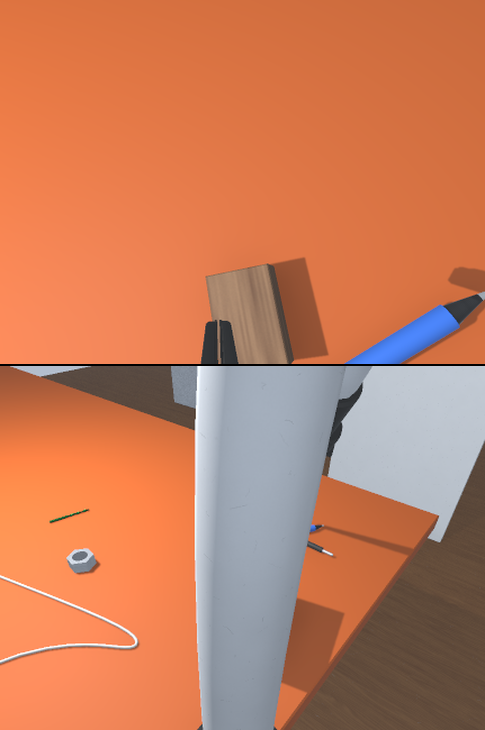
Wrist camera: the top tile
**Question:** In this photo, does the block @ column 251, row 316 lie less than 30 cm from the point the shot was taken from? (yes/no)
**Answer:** yes

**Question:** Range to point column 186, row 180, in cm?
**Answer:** Approximately 21.9 cm.

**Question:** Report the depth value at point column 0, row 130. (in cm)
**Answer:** 27.0 cm, roughly.

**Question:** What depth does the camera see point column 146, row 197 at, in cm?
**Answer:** That's 22.3 cm.

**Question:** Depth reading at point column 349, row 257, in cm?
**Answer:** Looks like 18.6 cm.

